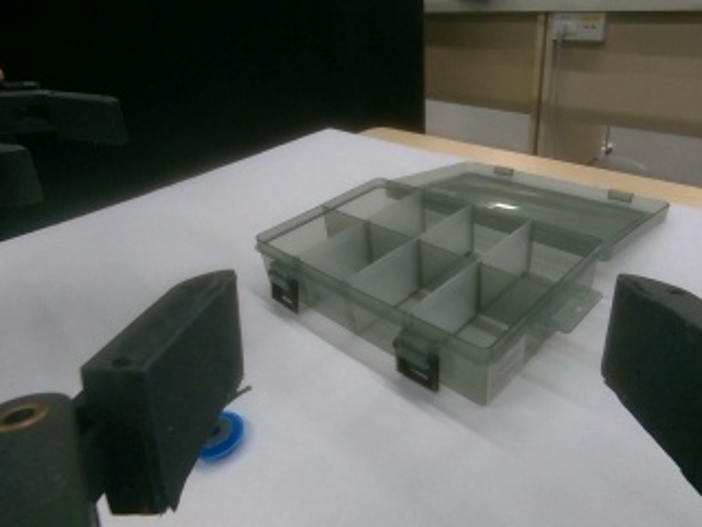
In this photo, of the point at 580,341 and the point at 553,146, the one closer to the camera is the point at 580,341.
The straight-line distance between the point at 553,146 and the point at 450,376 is 177.3 cm.
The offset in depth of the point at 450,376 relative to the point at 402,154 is -33.3 cm.
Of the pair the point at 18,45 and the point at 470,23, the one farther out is the point at 470,23.
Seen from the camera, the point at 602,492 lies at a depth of 19.5 cm.
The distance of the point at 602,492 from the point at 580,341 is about 9.7 cm.
